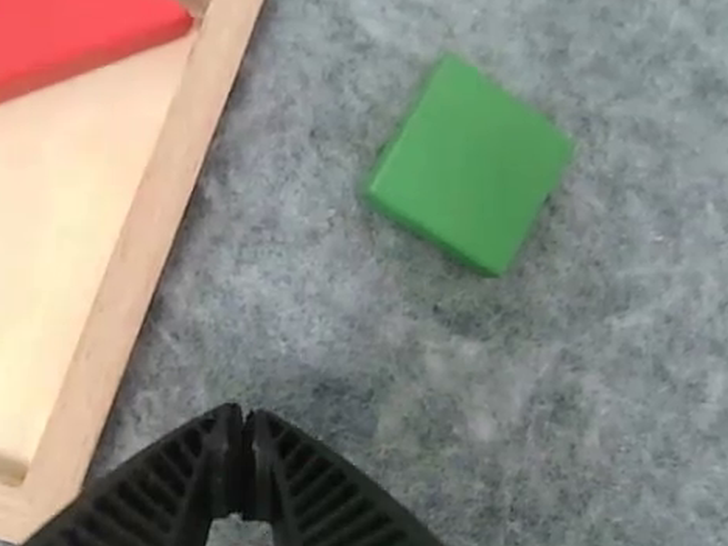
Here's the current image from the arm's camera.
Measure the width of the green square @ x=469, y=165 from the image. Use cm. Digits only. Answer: 3.6
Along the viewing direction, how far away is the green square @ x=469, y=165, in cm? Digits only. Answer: 15.3
